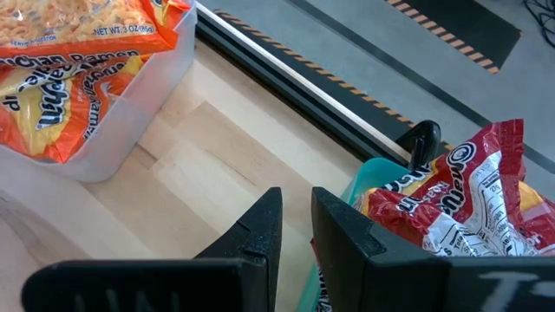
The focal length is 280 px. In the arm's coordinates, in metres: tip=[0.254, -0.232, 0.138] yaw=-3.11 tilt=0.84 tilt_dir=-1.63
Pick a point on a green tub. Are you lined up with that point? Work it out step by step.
Green tub: at (364, 177)
Going straight down, the gripper lands at: (272, 254)
Offset right in the image ~ 0.064 m
Offset up in the image ~ 0.048 m
Image right, in the arm's axes = (cos(yaw), sin(yaw)) = (cos(-3.11), sin(-3.11)) = (-1.000, -0.032)
Image up, in the arm's axes = (-sin(yaw), cos(yaw)) = (0.032, -1.000)
Move = offset right * image right + offset up * image up = 0.064 * (-1.000, -0.032) + 0.048 * (0.032, -1.000) = (-0.062, -0.050) m
Goal = tip + move = (0.254, -0.232) + (-0.062, -0.050) = (0.192, -0.282) m
Distance to move = sqrt((-0.062)**2 + (-0.050)**2) = 0.080 m
Lined up (within 0.02 m)? 0.080 >= 0.02, so no
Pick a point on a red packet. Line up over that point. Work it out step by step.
Red packet: at (455, 195)
Going straight down, the gripper lands at: (272, 254)
Offset right in the image ~ 0.076 m
Offset up in the image ~ 0.011 m
Image right, in the arm's axes = (cos(yaw), sin(yaw)) = (cos(-3.11), sin(-3.11)) = (-1.000, -0.032)
Image up, in the arm's axes = (-sin(yaw), cos(yaw)) = (0.032, -1.000)
Move = offset right * image right + offset up * image up = 0.076 * (-1.000, -0.032) + 0.011 * (0.032, -1.000) = (-0.076, -0.013) m
Goal = tip + move = (0.254, -0.232) + (-0.076, -0.013) = (0.178, -0.245) m
Distance to move = sqrt((-0.076)**2 + (-0.013)**2) = 0.077 m
Lined up already (within 0.02 m)? 0.077 >= 0.02, so no
